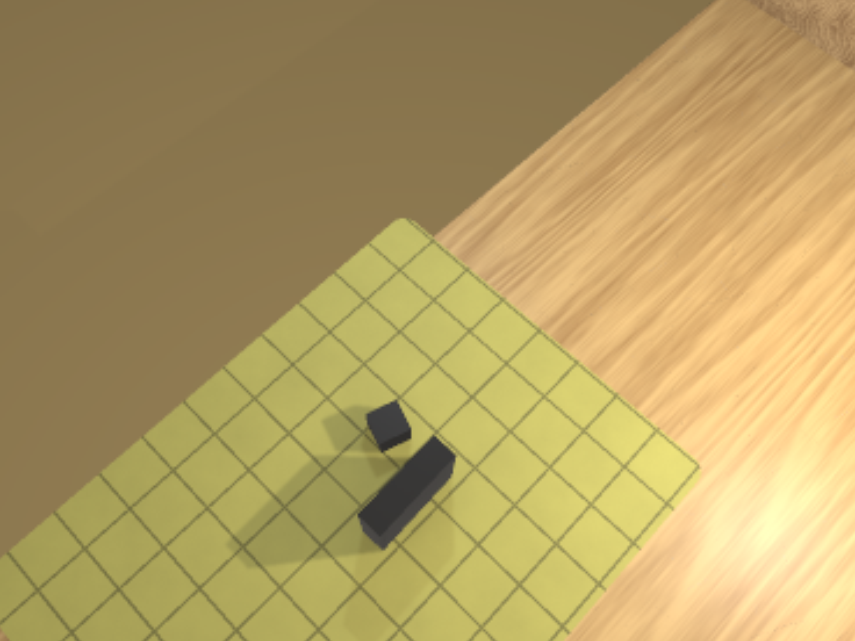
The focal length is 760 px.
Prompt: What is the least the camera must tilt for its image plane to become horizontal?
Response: 25 degrees

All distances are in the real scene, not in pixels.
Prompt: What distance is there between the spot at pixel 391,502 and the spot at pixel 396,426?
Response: 9.4 centimetres

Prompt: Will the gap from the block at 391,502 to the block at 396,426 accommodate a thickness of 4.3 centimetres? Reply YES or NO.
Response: NO

